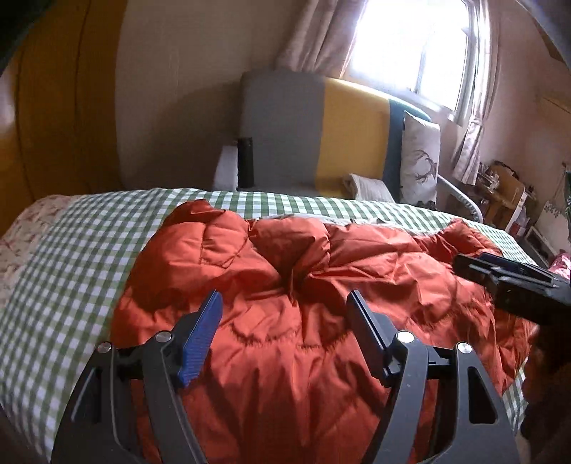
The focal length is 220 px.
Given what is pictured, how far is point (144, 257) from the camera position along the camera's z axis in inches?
6.40

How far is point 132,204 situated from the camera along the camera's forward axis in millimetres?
371

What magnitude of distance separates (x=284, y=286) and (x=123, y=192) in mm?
453

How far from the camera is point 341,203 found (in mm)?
472

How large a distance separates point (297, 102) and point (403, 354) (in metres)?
1.04

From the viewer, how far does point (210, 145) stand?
1134mm

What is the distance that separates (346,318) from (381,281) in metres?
0.05

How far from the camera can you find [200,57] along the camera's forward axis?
2.744 feet

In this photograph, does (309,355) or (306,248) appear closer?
(309,355)

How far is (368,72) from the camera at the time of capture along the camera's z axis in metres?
1.03

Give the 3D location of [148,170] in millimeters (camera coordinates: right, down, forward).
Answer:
(-881, -432, 1173)

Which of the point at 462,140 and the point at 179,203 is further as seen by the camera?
the point at 462,140

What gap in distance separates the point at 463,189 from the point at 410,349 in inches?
86.23

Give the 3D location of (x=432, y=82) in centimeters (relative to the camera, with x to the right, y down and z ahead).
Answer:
(111.3, -117.8, 107.2)

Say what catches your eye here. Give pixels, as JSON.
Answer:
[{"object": "green checked bed cover", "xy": [71, 242]}]

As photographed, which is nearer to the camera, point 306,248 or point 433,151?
point 306,248

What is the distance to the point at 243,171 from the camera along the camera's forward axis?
918 millimetres

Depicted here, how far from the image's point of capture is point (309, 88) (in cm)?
85.2
